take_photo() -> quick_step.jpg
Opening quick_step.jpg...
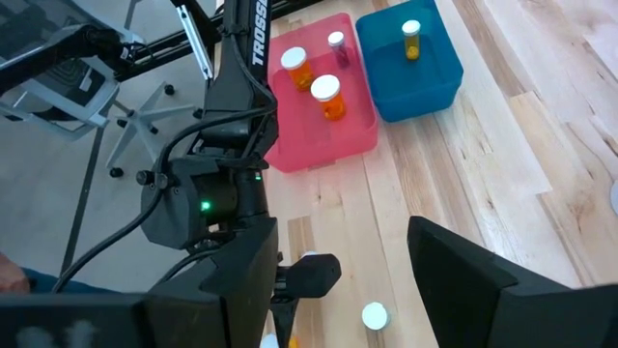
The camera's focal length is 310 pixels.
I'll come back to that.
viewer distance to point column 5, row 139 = 2.61 metres
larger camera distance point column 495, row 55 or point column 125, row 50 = Point column 125, row 50
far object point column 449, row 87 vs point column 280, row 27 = Point column 280, row 27
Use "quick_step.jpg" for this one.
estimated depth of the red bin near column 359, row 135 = 0.45 metres
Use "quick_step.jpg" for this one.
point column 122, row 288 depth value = 1.57 metres
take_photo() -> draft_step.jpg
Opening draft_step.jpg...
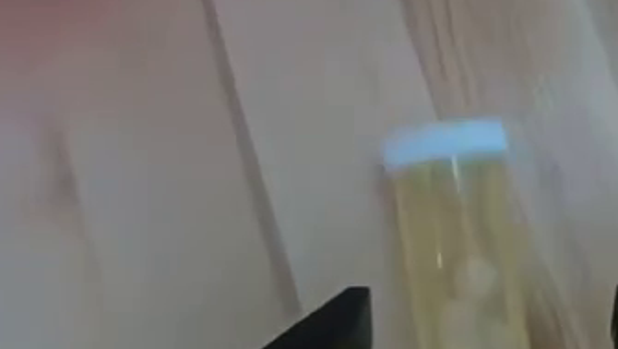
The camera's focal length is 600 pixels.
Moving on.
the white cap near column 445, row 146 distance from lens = 0.14 metres
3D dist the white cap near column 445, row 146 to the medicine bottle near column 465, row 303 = 0.04 metres
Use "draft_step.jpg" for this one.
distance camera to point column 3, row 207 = 0.16 metres
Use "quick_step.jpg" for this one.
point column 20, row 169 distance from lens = 2.34 metres
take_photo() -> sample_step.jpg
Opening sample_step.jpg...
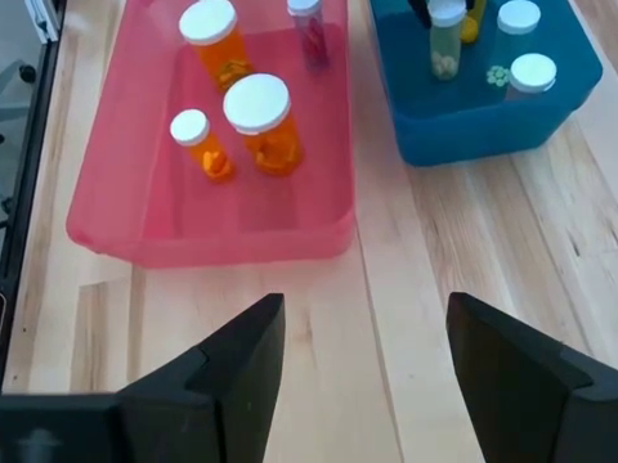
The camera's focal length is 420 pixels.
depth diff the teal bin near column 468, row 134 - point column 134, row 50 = -0.08 metres
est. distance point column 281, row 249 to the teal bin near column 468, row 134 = 0.15 metres
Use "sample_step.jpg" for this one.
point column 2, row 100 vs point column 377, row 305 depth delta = 1.36 metres
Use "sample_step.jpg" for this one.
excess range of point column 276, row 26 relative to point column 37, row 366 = 0.10 metres
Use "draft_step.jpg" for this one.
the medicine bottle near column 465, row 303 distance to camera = 0.13 metres
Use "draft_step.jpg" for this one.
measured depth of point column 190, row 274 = 0.15 metres
